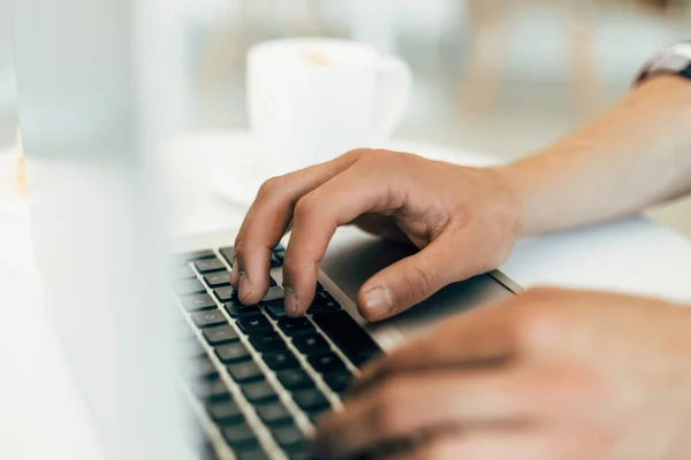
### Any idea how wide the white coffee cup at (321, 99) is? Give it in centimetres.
about 10.6 centimetres

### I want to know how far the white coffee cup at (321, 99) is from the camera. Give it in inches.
about 32.9 inches

